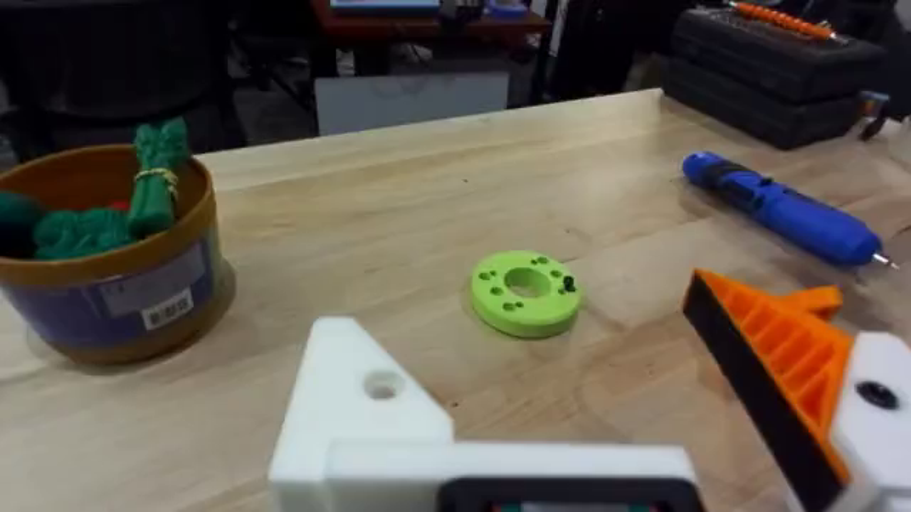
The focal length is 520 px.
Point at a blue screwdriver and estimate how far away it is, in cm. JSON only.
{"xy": [783, 212], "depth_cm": 51.9}
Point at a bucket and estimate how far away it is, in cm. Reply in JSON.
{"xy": [116, 278], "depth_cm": 29.8}
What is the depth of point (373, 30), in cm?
141.5
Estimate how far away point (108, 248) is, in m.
0.301
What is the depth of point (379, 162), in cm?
59.6
